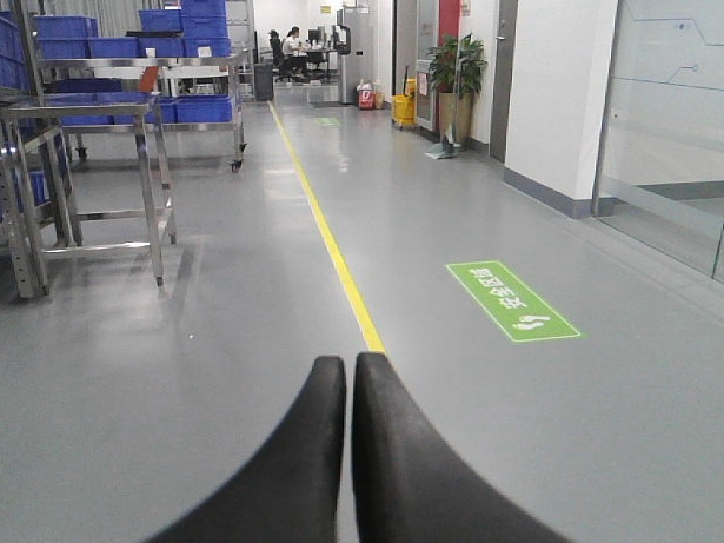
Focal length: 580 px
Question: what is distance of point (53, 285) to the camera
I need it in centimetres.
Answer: 252.2 centimetres.

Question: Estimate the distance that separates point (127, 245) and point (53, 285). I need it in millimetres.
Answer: 366 millimetres.

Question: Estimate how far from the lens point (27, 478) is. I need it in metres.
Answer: 1.448 metres.

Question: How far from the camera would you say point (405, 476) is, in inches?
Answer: 3.0 inches.

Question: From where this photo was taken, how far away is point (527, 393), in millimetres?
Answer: 1778 millimetres.

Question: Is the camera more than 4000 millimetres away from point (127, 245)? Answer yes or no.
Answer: No.

